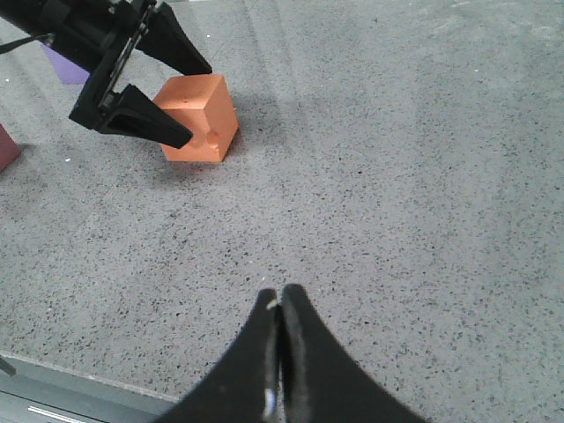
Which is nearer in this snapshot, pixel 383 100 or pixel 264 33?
pixel 383 100

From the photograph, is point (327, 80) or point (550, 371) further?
point (327, 80)

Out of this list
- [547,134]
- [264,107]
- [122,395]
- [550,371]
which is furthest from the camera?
[264,107]

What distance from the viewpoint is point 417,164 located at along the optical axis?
375 millimetres

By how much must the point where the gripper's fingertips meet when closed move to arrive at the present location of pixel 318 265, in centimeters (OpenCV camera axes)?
(2.6, 1.5, 20.1)

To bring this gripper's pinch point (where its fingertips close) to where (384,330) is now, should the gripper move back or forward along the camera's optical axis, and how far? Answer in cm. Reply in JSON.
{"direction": "forward", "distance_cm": 15.7}

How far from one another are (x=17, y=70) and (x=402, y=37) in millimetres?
576

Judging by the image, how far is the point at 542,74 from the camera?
1.422ft

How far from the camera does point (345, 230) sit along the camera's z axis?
337 millimetres

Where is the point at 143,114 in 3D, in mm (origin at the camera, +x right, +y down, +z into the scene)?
(-111, -71, 357)

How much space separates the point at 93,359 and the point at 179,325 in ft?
0.196

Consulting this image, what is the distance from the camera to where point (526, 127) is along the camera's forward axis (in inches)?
15.08

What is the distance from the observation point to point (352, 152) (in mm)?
401

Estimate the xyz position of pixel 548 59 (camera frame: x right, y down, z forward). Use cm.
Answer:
(27.7, -14.6, 45.0)

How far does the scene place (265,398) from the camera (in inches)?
2.62

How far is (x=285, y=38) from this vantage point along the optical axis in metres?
0.597

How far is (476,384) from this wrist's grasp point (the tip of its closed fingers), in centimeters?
17.8

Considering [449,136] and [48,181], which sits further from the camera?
[48,181]

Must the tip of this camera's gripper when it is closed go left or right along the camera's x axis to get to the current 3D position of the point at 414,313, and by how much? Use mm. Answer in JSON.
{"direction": "right", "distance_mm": 83}

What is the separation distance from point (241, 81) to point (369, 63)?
154mm

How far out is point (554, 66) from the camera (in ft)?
1.442

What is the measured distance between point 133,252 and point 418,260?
225 millimetres

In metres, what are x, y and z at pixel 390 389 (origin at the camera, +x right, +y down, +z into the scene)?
(0.063, 0.107, 0.248)

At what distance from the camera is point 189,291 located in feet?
1.056

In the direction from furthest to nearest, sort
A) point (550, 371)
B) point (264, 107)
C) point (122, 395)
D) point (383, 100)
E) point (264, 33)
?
point (264, 33) > point (264, 107) > point (383, 100) > point (122, 395) > point (550, 371)

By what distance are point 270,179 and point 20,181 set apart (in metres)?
0.273

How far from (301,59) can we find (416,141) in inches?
8.52
